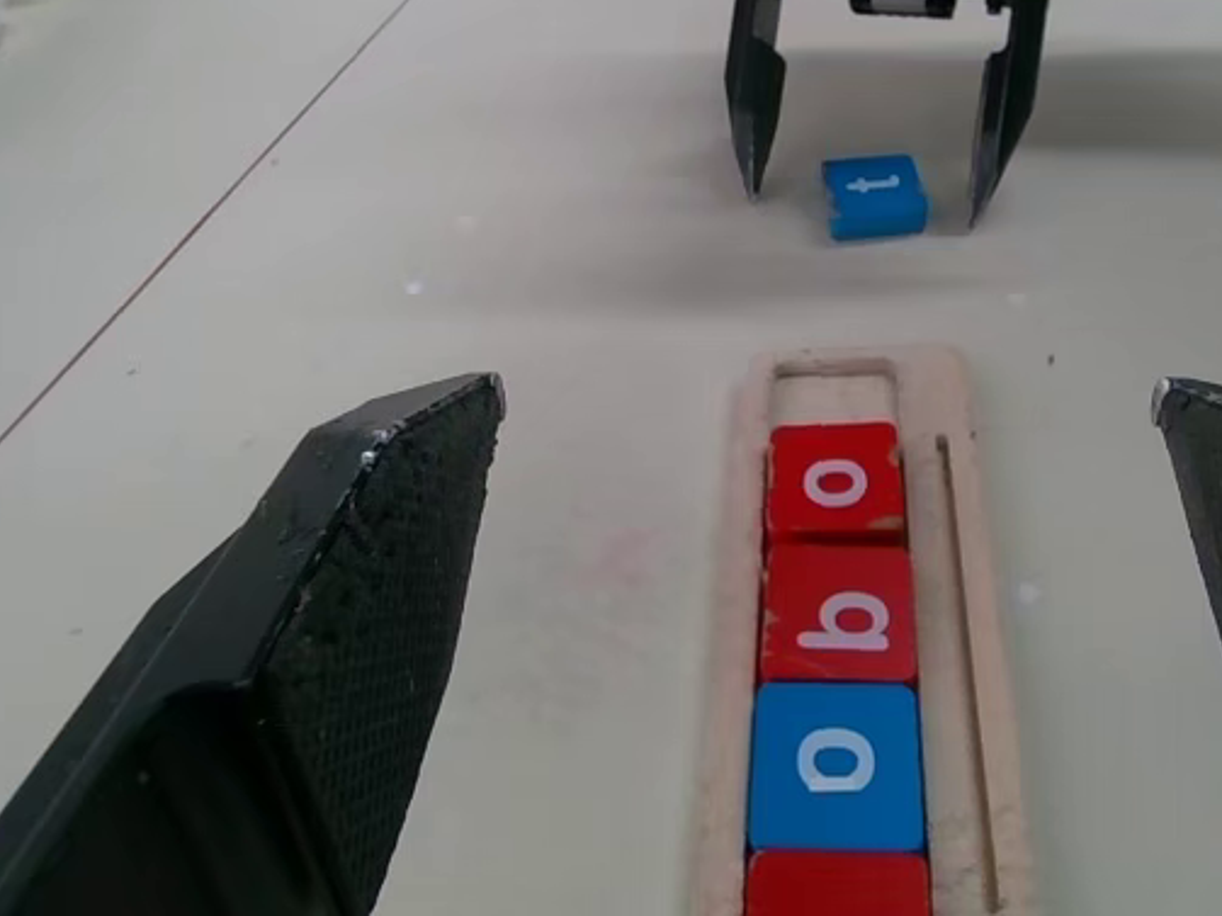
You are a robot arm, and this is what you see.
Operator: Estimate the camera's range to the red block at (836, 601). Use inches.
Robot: 7.9 inches
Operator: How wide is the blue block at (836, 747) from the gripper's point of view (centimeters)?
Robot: 3.1 centimeters
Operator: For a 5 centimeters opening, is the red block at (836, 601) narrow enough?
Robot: Yes
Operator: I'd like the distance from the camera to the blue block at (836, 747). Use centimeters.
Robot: 18.0 centimeters
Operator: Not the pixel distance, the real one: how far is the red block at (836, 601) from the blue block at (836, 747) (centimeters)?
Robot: 3.1 centimeters
